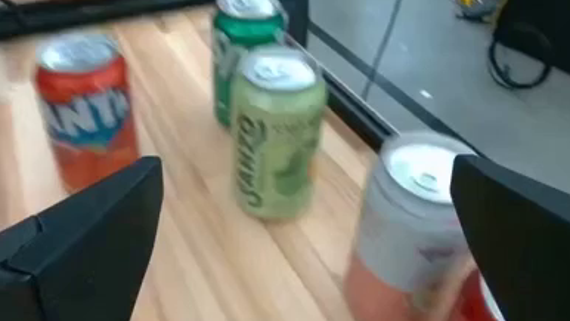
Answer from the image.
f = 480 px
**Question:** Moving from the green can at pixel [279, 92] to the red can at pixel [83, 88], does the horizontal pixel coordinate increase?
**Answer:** no

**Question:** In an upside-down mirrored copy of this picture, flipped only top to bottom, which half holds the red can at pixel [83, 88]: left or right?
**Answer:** left

